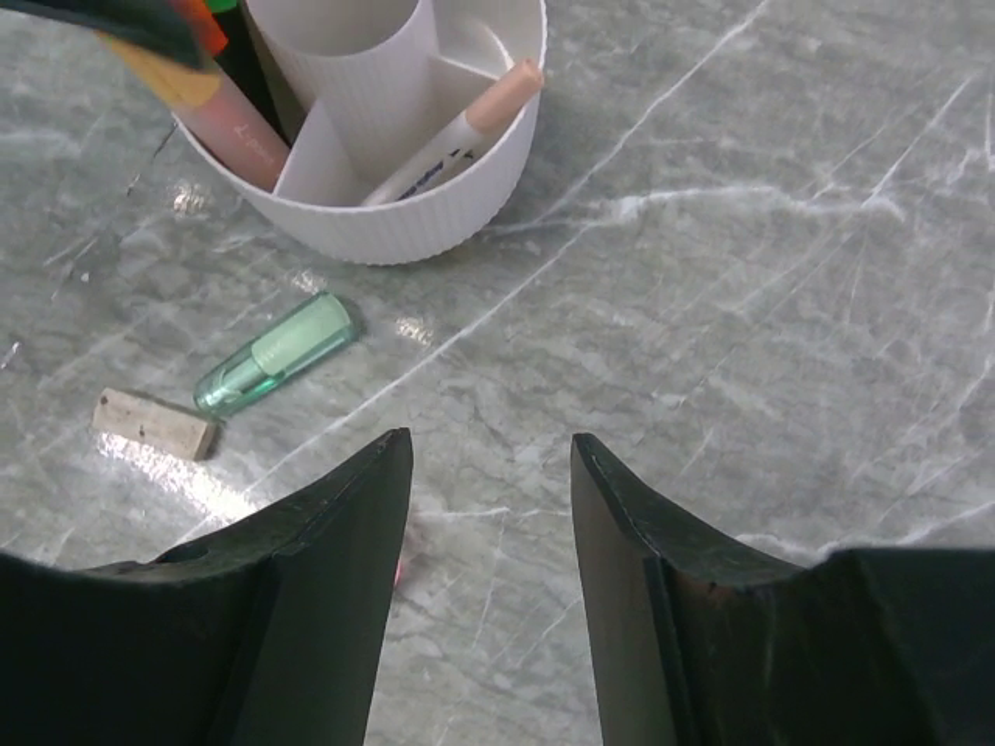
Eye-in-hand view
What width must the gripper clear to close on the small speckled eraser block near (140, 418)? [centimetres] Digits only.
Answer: 2.1
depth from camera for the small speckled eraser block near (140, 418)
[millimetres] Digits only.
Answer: 292
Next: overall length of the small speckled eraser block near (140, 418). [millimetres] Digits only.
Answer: 58
